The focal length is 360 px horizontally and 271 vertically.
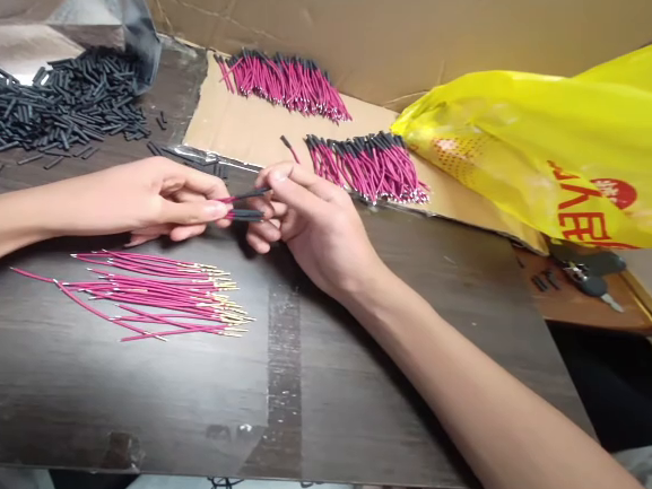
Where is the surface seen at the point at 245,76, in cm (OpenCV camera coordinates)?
(-8.6, -25.0, 36.9)

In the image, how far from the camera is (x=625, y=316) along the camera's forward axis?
1.713 feet

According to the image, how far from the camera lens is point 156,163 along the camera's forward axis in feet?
0.65

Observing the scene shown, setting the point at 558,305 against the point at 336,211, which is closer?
the point at 336,211

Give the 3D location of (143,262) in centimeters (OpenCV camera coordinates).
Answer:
(-12.6, 1.9, 23.2)

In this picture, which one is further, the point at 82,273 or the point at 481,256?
the point at 481,256

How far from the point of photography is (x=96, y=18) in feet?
0.79

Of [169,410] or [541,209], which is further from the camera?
[541,209]

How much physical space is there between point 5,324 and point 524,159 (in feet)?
1.59

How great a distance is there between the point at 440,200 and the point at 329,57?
0.26 meters

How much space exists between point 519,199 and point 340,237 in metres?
0.28

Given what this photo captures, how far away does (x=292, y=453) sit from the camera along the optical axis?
0.23m

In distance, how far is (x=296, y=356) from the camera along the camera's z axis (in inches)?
10.43

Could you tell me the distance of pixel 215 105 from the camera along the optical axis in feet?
1.11

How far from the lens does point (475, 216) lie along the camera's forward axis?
0.45 m

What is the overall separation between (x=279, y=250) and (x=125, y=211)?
14.5 centimetres

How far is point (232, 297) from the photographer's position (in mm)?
255

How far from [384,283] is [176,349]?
144 mm

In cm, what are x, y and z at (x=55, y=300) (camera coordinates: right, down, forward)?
(-16.3, 4.8, 19.2)

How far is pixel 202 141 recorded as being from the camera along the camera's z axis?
1.011 feet

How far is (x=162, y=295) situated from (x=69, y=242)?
8.1 cm
